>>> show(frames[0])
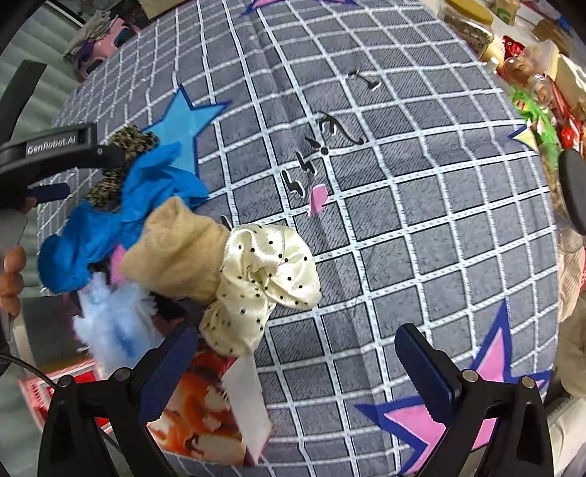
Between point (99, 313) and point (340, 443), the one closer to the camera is point (99, 313).
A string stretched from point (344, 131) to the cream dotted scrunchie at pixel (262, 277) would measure 13.5 centimeters.
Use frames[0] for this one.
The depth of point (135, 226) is 14.2 centimeters.
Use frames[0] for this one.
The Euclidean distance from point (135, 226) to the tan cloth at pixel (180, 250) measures 4.9 centimeters.
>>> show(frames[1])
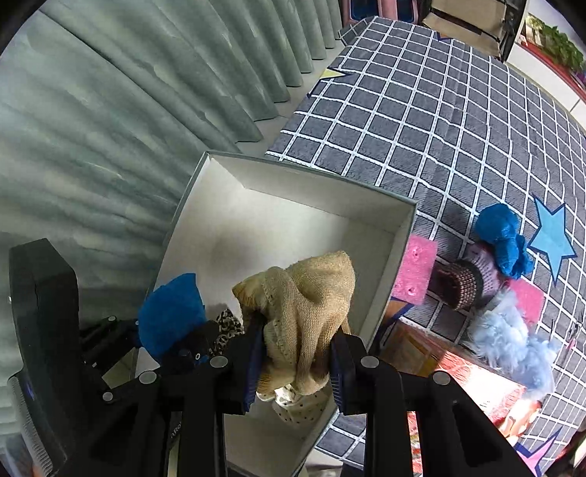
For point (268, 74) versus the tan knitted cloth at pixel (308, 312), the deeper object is point (268, 74).
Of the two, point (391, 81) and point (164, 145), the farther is point (164, 145).
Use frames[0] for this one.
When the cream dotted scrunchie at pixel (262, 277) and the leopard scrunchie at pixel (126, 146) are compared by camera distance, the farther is the leopard scrunchie.
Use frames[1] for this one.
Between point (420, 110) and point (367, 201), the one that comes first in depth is point (367, 201).
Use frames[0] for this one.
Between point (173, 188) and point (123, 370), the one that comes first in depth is point (123, 370).
